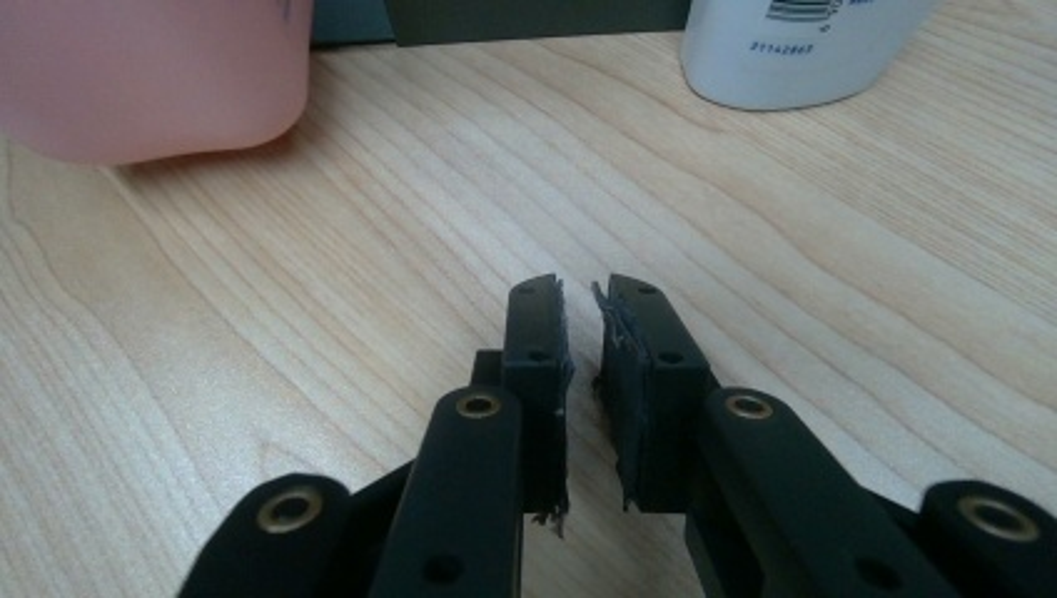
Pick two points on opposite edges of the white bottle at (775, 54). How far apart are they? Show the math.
Actual span ≈ 5.1 cm
Opposite edges: (681, 54), (893, 54)
Span in pixels = 893 - 681 = 212 px
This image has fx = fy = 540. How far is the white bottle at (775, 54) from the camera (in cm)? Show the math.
Depth = focal length * actual span / span in pixels = 540 * 5.1 / 212 = 13.0 cm
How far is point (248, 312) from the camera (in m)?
0.12
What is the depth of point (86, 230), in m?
0.14
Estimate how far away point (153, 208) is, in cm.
13.8
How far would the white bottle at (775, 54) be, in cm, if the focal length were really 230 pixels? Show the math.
Depth = focal length * actual span / span in pixels = 230 * 5.1 / 212 = 5.5 cm
